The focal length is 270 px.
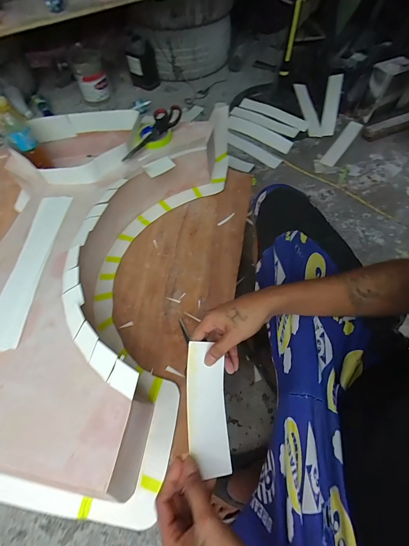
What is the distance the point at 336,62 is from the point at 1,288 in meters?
1.72

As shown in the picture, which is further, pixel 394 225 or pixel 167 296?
pixel 394 225

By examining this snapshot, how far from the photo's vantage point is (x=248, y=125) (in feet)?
4.37

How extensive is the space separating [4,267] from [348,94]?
5.353 ft

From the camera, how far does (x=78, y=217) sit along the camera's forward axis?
63.3 centimetres

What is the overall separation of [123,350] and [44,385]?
0.17 meters

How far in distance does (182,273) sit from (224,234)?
167mm

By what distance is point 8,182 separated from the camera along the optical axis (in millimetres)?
898

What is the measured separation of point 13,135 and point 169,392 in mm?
726

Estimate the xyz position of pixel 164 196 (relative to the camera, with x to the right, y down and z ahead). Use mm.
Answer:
(-123, -234, 817)

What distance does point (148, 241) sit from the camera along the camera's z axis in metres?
0.74

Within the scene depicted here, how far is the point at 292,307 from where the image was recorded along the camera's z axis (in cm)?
38.9

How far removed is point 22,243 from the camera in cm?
59.1

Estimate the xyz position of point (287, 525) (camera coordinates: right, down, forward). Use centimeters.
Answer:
(9.9, 30.0, 32.1)

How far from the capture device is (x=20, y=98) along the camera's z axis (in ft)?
4.75

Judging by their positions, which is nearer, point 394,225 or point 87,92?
point 394,225

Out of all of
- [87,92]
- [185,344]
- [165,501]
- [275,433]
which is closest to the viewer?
[165,501]

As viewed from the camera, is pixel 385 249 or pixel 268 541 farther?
pixel 385 249

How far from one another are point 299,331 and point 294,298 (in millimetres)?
69

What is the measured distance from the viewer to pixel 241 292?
2.938 ft

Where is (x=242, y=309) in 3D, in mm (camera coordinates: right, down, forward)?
(54, 51, 376)

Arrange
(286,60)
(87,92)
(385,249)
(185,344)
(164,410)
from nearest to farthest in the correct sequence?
(164,410), (185,344), (385,249), (286,60), (87,92)

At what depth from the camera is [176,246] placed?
72.1cm
